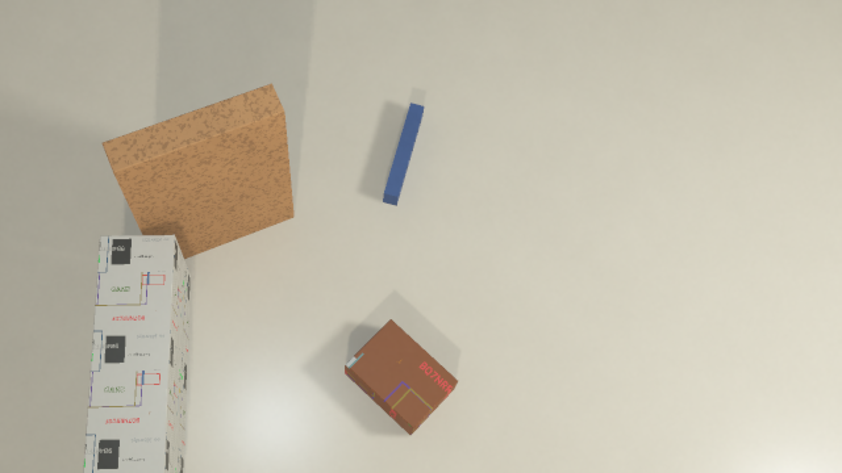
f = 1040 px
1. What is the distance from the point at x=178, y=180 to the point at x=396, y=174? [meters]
0.233m.
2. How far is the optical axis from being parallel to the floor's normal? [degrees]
22°.
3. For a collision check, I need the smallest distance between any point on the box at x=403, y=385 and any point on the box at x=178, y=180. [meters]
0.136m.
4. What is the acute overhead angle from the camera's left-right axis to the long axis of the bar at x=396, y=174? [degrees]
76°.
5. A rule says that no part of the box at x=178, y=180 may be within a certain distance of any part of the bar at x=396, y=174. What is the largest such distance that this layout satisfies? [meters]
0.083m.
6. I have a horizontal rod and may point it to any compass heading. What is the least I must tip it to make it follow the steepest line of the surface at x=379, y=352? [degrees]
0°.
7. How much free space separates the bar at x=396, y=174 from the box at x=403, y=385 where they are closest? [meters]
0.119m.
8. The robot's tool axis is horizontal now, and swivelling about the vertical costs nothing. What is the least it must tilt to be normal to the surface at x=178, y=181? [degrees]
0°.
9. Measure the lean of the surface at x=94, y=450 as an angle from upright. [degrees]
90°.
